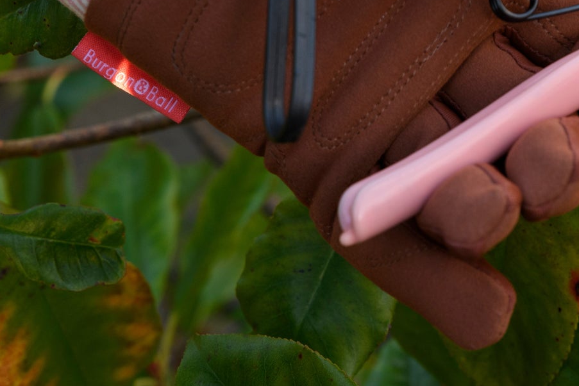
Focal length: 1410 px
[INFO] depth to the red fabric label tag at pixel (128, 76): 367 millimetres.
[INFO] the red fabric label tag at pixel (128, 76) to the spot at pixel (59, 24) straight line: 52 millimetres.
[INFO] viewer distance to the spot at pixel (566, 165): 311 millimetres.
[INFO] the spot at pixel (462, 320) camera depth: 327 millimetres.
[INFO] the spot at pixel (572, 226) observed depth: 383 millimetres.
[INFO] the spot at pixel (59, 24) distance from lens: 409 millimetres.
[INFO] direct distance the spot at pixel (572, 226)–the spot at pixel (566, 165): 77 millimetres.
